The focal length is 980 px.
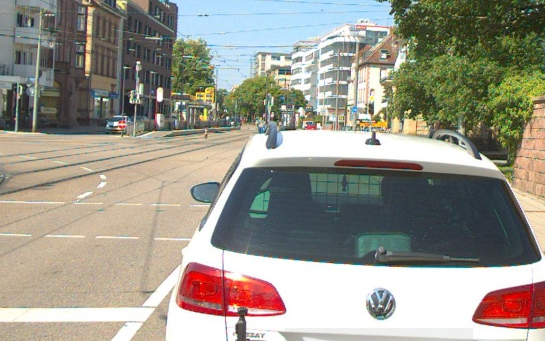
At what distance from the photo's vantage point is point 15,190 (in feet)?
64.1

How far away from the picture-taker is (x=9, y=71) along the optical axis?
73.6 metres

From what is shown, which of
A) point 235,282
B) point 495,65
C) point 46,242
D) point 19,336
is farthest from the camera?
point 495,65

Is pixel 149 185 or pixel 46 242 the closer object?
pixel 46 242

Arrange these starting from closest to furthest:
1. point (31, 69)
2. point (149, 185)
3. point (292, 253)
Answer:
point (292, 253) < point (149, 185) < point (31, 69)

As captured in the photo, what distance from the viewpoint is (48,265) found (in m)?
9.94

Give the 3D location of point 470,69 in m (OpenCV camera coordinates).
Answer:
(7.95, -3.86, 38.60)

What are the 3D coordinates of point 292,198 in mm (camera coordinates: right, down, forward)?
(75, 99, 3734)

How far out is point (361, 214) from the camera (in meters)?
3.73

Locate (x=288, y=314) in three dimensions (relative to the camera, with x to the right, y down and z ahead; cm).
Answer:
(6, 51, 363)

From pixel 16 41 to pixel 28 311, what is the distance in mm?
71696

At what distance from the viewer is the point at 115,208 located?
1610cm

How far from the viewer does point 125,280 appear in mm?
9034

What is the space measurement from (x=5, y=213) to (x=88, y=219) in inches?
55.3

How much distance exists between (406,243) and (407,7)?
25.2m

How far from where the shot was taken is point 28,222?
1370cm

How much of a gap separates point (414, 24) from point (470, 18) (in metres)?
1.71

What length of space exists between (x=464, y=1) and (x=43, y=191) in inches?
531

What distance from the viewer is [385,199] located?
3.75 meters

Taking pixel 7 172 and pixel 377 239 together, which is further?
pixel 7 172

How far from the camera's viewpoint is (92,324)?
7115mm

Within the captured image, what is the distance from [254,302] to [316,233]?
0.37 metres

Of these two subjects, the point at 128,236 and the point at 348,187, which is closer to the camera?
the point at 348,187
